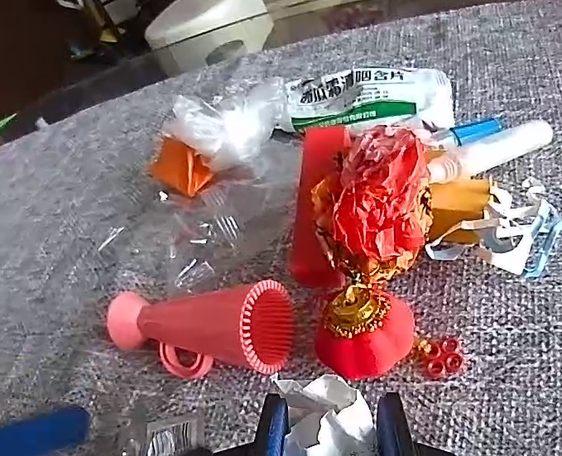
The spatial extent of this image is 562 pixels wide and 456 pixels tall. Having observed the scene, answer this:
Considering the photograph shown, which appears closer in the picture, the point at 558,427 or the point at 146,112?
the point at 558,427

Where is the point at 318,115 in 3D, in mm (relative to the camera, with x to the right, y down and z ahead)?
(22, -70, 310)

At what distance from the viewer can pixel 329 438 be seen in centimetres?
10.9

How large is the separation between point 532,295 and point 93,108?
20.05 inches

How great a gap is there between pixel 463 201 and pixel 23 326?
0.290 m

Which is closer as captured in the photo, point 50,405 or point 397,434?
point 397,434

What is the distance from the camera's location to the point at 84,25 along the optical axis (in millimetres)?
2231

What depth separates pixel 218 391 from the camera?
0.704 feet

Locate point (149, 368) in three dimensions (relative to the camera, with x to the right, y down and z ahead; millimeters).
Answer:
(-66, 68, 241)

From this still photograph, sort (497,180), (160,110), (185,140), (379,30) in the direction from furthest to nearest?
(160,110), (379,30), (185,140), (497,180)

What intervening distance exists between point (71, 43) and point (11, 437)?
261.7 centimetres

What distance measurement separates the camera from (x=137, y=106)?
0.486m

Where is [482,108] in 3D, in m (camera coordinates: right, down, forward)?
(0.115, -0.072, 0.276)

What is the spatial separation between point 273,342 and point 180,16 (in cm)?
130.8

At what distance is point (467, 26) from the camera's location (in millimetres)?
346

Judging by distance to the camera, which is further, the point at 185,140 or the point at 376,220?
the point at 185,140

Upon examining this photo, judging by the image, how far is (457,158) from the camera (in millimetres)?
208

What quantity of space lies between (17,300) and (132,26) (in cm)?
208.4

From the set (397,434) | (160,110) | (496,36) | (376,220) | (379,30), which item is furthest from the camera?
(160,110)

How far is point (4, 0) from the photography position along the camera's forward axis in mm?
2076

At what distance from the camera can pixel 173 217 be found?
0.318 m

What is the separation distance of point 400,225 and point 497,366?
64 mm

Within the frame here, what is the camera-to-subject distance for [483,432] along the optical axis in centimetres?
15.5
